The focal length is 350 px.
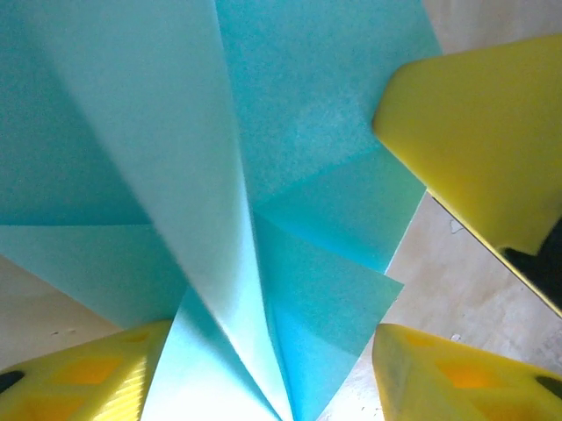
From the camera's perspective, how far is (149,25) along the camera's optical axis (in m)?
0.067

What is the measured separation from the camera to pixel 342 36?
9.3 centimetres

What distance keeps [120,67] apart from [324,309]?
0.075m

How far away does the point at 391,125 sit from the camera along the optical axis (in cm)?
9.5

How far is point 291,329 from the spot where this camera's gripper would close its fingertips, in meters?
0.006

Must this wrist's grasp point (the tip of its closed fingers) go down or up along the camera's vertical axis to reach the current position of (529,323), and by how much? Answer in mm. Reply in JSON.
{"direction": "down", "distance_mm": 42}

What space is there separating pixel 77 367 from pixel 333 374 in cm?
6.7

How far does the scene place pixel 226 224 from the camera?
0.277ft

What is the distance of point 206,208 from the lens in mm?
81

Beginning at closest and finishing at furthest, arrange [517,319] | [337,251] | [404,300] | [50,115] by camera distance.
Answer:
[50,115] < [337,251] < [404,300] < [517,319]

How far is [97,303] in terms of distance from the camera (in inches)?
3.22

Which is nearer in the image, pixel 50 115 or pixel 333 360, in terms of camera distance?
pixel 50 115

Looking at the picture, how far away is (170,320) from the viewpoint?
0.292 feet

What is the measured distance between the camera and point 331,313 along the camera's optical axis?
0.095m

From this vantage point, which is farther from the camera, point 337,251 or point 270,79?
point 337,251

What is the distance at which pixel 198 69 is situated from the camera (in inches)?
2.90

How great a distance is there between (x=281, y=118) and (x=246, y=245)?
1.36 inches

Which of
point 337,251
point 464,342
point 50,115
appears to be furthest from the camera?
point 464,342

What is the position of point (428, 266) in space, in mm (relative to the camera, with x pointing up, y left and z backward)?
(-23, -68, -152)

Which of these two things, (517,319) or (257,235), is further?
(517,319)

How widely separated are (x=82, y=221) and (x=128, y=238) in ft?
0.034

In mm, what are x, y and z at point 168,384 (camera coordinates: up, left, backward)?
(-41, 26, -83)

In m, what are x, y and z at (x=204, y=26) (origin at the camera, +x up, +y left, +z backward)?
(0.040, 0.015, -0.073)

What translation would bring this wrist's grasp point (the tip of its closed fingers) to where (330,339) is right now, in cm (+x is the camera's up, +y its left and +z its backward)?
(-0.1, -1.5, -0.3)

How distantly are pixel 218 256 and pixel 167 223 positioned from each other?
0.015 metres

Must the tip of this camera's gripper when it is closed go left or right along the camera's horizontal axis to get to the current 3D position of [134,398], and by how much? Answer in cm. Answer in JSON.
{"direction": "left", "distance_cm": 2.7}

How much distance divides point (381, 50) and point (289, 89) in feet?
0.107
